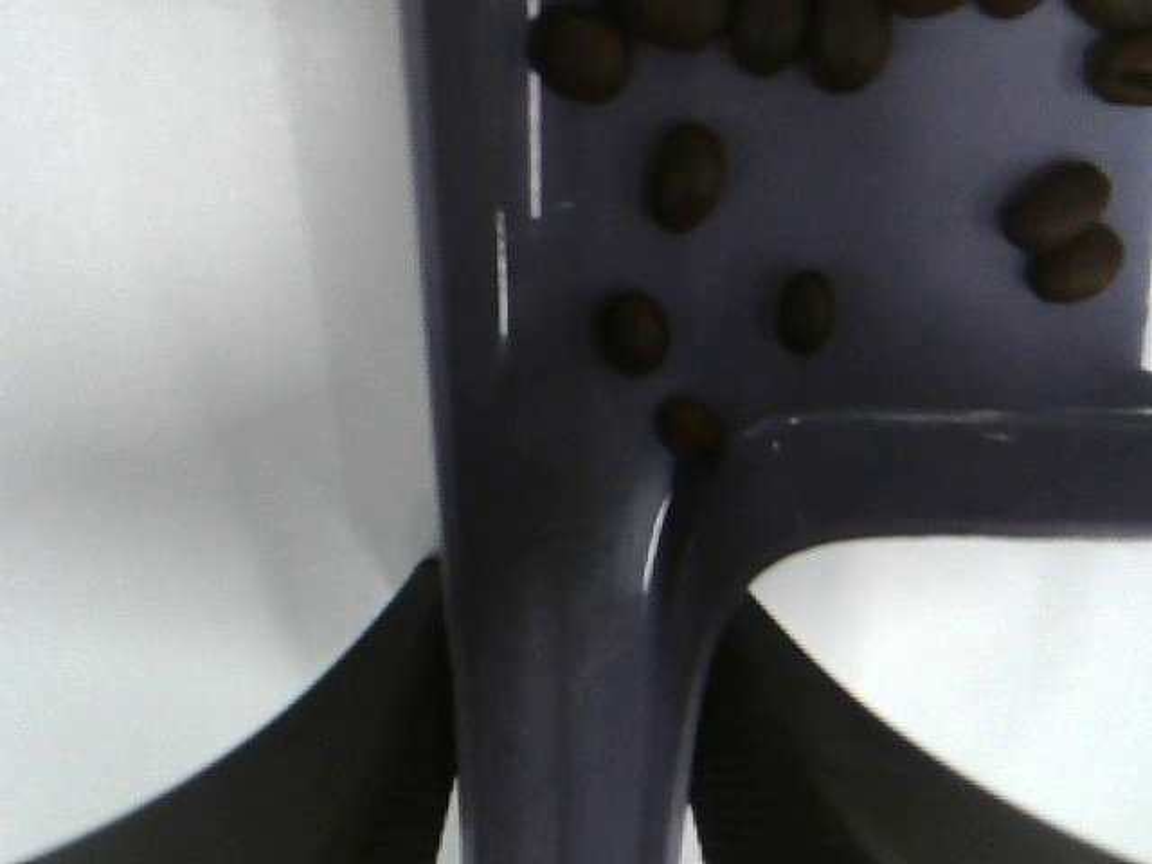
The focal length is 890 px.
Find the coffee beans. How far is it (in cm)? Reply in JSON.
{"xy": [686, 170], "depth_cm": 9.9}
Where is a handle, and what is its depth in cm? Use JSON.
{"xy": [567, 630], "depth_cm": 12.7}
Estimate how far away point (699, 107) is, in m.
0.099
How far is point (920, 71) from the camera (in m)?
0.099
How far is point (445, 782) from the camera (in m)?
0.110
